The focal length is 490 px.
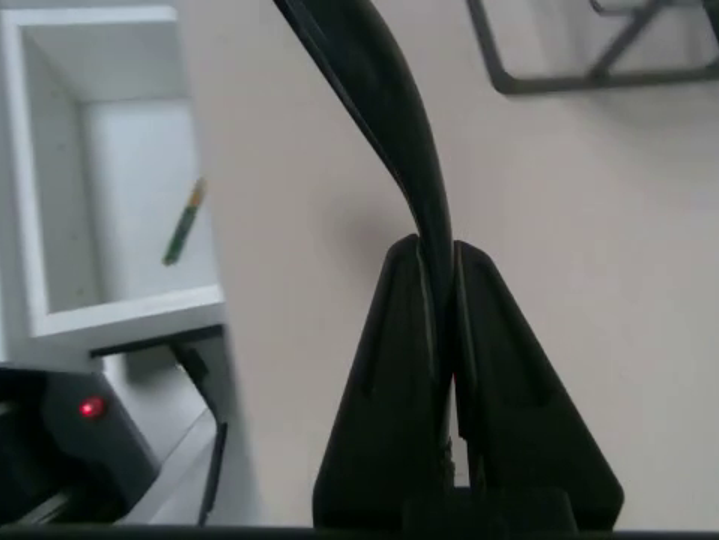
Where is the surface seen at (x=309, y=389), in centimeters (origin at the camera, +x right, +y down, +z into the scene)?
(-1.9, 4.7, 19.4)

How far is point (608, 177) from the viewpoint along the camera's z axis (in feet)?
0.816

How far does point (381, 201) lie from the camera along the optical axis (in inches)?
8.64

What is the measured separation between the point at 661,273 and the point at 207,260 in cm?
49.9

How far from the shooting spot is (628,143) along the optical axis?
0.843 feet

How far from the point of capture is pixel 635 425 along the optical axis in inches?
8.57

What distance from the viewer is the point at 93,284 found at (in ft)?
1.900

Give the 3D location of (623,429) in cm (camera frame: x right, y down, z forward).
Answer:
(12.3, 7.4, 21.6)

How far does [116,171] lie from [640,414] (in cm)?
60.7

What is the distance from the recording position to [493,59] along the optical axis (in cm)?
24.4

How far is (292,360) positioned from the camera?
19.5 centimetres

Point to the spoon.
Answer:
(372,90)

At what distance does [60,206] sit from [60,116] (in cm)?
11.9

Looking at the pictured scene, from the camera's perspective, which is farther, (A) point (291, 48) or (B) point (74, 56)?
(B) point (74, 56)

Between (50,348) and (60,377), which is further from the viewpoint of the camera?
(60,377)

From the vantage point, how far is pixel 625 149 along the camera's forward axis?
25.5 centimetres

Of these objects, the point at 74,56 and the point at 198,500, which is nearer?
the point at 74,56

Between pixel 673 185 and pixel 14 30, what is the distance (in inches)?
23.57
